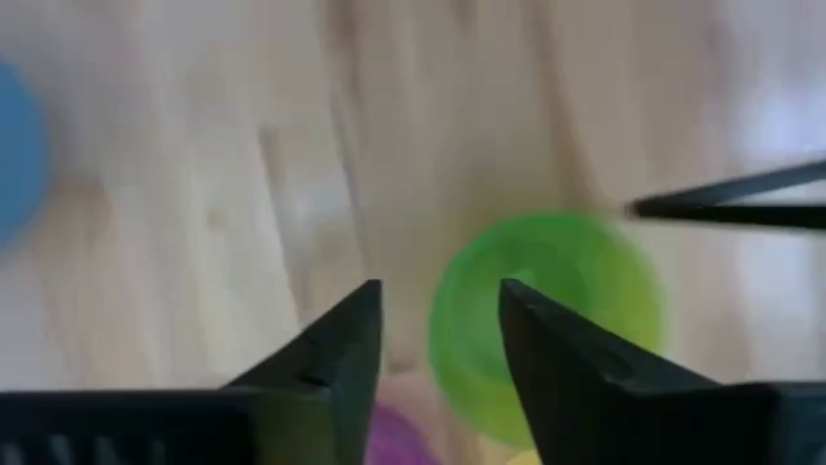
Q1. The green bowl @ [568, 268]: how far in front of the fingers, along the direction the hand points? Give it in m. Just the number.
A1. 0.130

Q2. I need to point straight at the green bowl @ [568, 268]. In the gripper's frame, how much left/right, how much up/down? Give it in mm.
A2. 82 right, then 50 down

